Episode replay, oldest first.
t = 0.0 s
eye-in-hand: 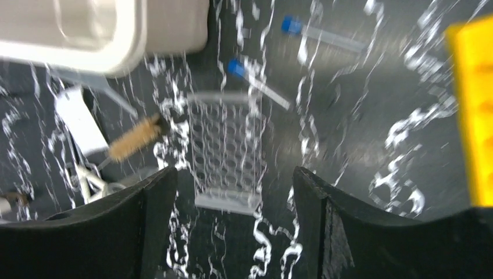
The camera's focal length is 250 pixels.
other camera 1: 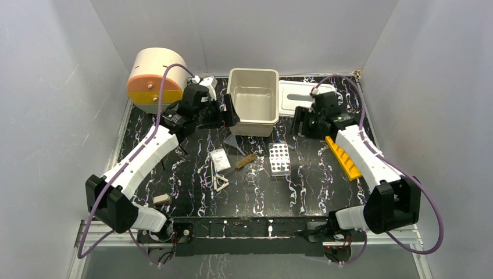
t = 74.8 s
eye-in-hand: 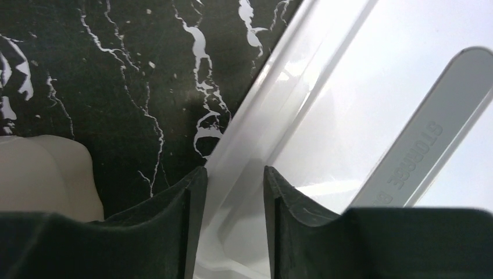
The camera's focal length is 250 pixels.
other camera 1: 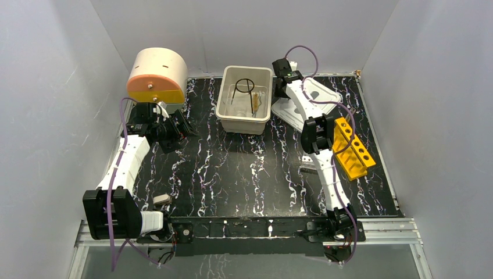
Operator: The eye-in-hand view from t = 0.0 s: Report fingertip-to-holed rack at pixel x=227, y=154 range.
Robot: About 166 mm
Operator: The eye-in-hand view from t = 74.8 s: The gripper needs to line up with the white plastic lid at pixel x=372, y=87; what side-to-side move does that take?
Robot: 84 mm right
